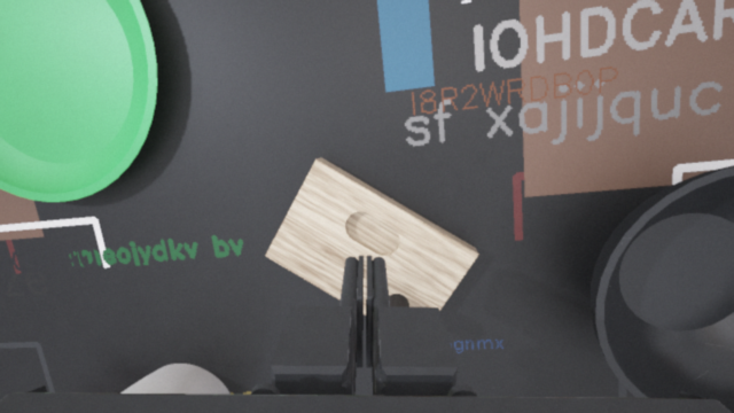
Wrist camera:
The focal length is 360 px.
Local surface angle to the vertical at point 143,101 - 58°
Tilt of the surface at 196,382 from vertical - 10°
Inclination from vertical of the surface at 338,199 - 90°
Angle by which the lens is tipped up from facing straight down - 13°
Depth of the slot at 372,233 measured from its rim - 0.5 cm
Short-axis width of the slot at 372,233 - 1.5 cm
